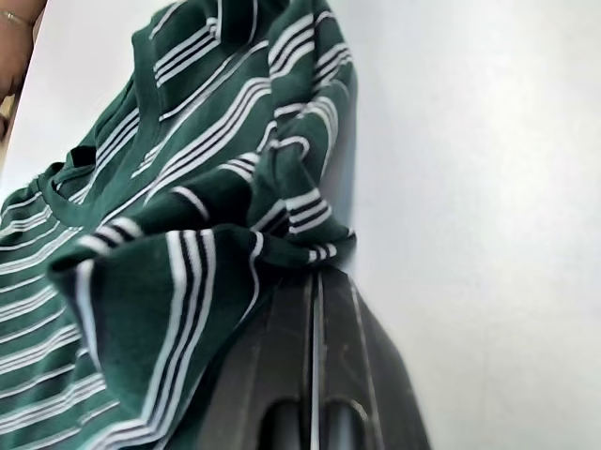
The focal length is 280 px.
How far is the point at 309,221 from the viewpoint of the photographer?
3.12 inches

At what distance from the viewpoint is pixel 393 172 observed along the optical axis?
0.300ft

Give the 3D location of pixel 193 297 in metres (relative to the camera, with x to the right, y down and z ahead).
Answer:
(-0.026, 0.012, 0.066)

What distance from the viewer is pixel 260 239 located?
0.07 metres

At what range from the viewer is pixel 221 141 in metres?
0.12

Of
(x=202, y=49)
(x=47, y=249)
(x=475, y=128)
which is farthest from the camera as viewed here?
(x=47, y=249)

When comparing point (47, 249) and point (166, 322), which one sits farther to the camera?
point (47, 249)

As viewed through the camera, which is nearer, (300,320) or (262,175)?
(300,320)

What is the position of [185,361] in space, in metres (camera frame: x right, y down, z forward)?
(-0.031, 0.029, 0.072)

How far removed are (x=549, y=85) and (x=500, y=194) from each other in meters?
0.03

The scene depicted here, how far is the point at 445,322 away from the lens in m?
0.07

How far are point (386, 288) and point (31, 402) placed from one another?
191mm

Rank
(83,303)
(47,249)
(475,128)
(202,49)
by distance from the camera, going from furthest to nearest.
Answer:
1. (47,249)
2. (202,49)
3. (475,128)
4. (83,303)

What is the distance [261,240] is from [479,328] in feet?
0.19

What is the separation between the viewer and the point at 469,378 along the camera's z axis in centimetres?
7.0

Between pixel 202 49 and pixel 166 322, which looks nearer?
pixel 166 322

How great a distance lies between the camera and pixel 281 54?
0.10 metres

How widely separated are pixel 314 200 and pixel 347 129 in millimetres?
36

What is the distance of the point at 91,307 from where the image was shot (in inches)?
2.40

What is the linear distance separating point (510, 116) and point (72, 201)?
26.0 cm

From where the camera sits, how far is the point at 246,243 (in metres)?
0.07

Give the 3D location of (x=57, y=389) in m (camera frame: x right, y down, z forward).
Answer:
(-0.125, 0.072, 0.140)

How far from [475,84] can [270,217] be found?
0.07 metres
